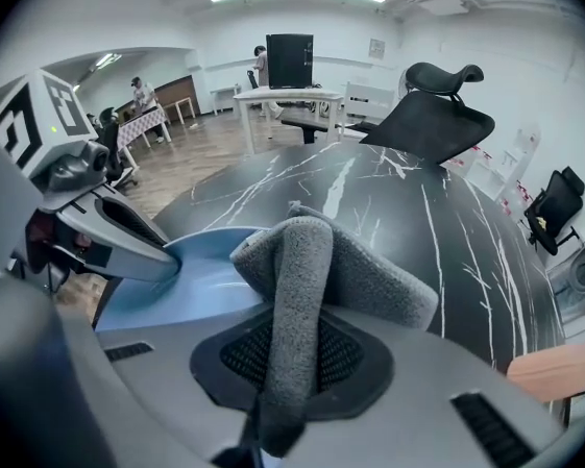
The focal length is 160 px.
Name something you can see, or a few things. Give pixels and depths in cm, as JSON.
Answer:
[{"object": "cloth", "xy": [312, 273], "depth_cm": 8.7}, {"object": "plate", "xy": [192, 273], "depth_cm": 13.5}]

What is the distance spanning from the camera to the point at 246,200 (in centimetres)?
20.8

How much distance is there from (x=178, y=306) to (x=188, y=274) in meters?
0.031

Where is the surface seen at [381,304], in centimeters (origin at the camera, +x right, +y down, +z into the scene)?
(6.0, 4.9, 9.4)

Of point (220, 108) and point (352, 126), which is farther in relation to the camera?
point (220, 108)

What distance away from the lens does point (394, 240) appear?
0.163 metres

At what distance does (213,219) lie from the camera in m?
0.189

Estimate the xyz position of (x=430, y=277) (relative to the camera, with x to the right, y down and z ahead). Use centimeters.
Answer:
(14.7, 4.9, 13.3)

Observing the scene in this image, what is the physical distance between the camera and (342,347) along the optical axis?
0.067 meters

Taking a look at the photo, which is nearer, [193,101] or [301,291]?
[301,291]

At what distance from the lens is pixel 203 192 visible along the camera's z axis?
0.224m

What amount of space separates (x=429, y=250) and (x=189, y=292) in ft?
0.861

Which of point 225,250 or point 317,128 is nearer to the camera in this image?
point 225,250

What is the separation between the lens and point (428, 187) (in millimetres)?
228

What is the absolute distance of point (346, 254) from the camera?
0.103 meters

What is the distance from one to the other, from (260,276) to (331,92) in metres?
1.455

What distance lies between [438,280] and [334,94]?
52.86 inches

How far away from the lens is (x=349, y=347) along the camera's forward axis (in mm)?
63
